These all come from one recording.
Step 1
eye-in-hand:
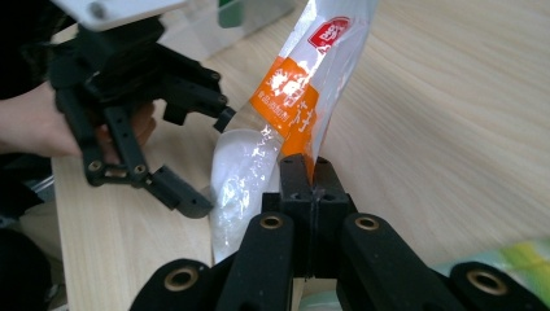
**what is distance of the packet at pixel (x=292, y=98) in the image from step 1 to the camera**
roughly 13.1 cm

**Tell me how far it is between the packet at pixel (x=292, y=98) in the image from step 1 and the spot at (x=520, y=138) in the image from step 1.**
roughly 18.7 cm

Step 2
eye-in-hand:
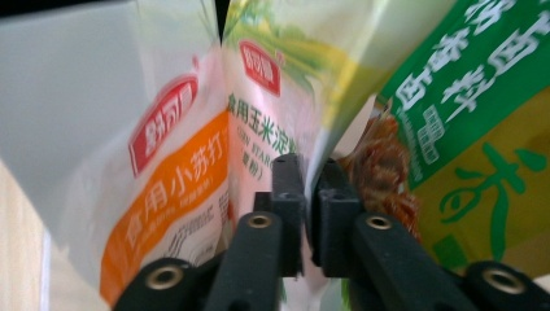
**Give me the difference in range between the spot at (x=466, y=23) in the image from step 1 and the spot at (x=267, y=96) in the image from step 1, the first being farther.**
roughly 13.0 cm

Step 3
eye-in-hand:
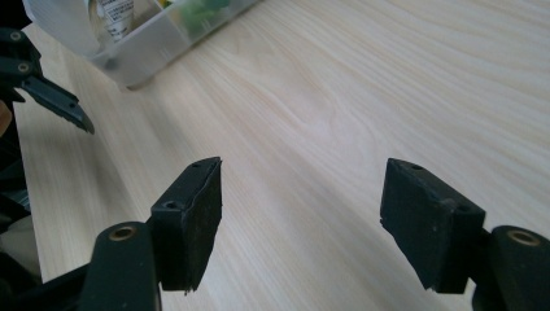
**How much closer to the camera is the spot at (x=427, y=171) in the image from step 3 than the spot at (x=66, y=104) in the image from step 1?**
7.4 cm

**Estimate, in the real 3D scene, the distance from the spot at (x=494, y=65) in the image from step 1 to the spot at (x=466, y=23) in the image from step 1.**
roughly 6.2 cm

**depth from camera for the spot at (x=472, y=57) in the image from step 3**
roughly 20.4 cm

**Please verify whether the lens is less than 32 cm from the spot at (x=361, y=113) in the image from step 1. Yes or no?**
yes

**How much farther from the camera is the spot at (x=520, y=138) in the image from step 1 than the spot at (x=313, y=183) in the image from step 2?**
11.8 cm

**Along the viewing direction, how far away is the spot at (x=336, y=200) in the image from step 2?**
roughly 7.5 cm

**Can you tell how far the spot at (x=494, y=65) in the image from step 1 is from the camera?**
roughly 24.4 cm

